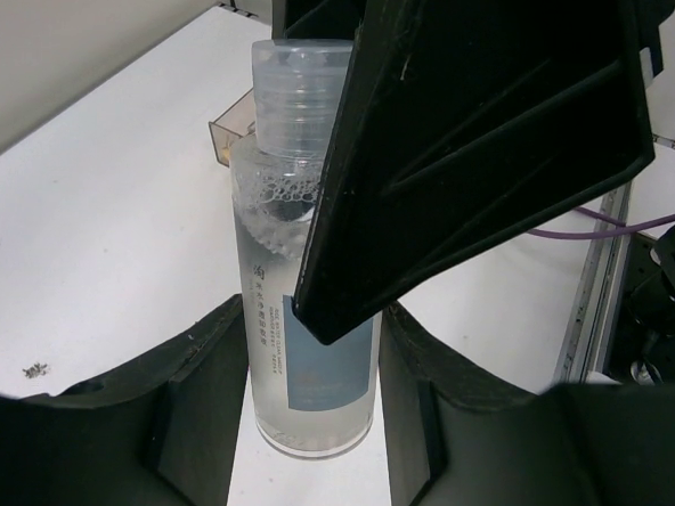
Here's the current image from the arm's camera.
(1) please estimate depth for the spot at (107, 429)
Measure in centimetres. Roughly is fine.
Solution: Roughly 5 cm from the viewpoint.
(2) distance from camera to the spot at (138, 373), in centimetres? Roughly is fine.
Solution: 8 cm.
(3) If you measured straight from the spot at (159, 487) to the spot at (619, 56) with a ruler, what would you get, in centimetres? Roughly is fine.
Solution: I get 10 cm.
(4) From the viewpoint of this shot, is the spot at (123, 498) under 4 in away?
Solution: yes
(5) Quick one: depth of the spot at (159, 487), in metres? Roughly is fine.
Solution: The depth is 0.07 m.
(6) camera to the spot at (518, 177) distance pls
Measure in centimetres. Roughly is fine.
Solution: Approximately 9 cm.
